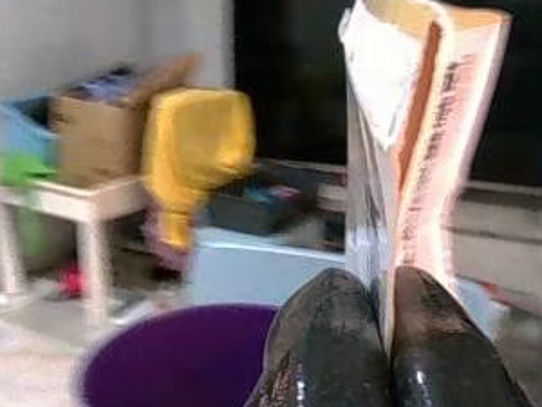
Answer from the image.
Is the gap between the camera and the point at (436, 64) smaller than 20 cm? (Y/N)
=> Y
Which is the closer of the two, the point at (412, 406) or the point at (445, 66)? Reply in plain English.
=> Between the point at (445, 66) and the point at (412, 406), the nearer to the camera turns out to be the point at (412, 406).
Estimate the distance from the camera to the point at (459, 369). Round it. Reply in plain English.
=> The point at (459, 369) is at a depth of 7 cm.
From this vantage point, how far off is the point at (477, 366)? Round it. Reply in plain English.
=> In this image, the depth of the point at (477, 366) is roughly 7 cm.
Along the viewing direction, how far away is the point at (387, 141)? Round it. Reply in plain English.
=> The image puts the point at (387, 141) at a depth of 9 cm.
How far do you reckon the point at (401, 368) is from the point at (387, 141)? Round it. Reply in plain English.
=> Going straight from the point at (401, 368) to the point at (387, 141) covers 3 cm.
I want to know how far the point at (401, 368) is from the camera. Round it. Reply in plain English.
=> From the look of it, the point at (401, 368) is 7 cm from the camera.
